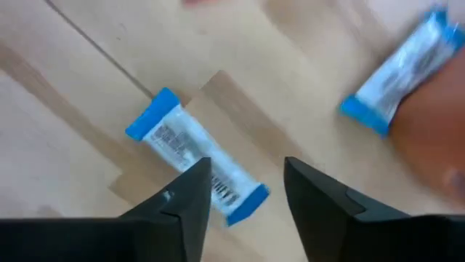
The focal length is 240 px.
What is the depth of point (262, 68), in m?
0.153
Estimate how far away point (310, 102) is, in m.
0.159
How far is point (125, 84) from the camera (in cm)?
14.2
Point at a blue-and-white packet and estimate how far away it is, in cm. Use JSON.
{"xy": [165, 127], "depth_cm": 13.7}
